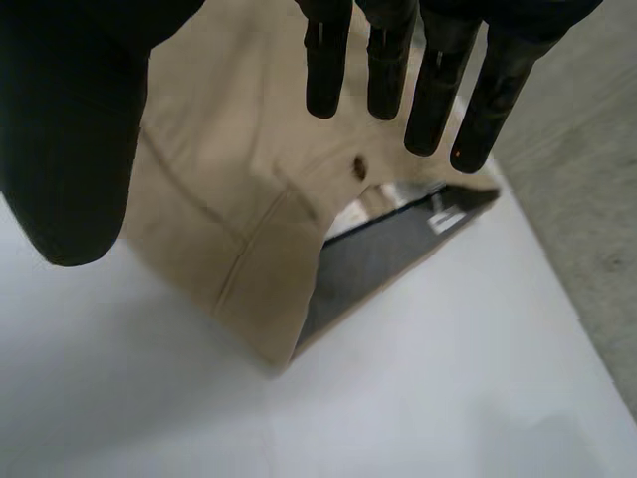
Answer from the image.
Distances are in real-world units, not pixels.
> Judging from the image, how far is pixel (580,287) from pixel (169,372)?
roughly 59.1 centimeters
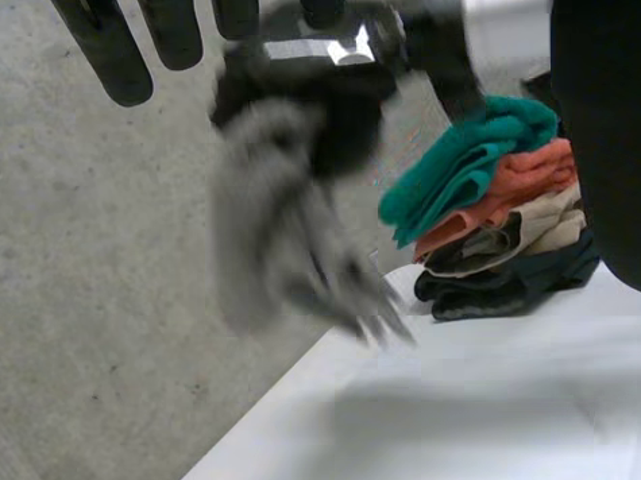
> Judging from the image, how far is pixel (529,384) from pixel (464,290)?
roughly 18.7 centimeters
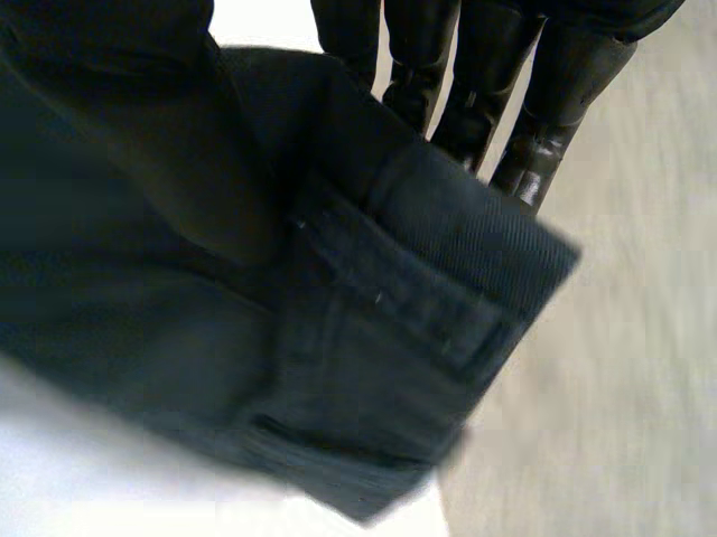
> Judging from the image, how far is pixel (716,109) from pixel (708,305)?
roughly 22.1 centimeters
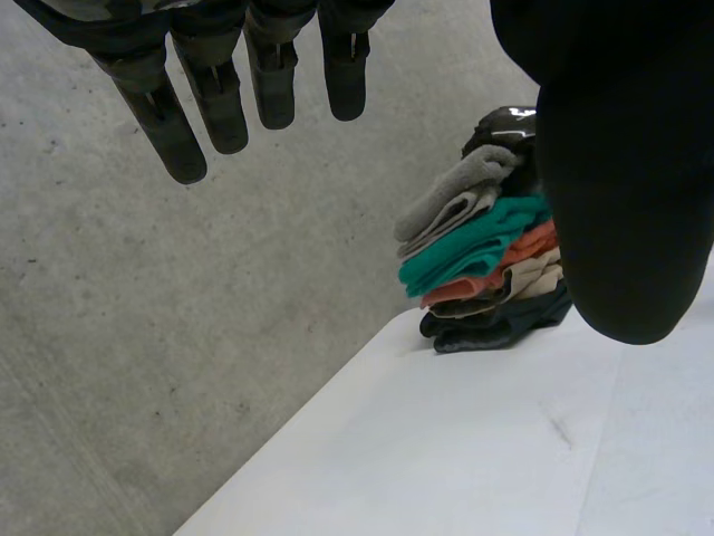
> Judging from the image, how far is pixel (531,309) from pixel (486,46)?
roughly 164.1 centimeters
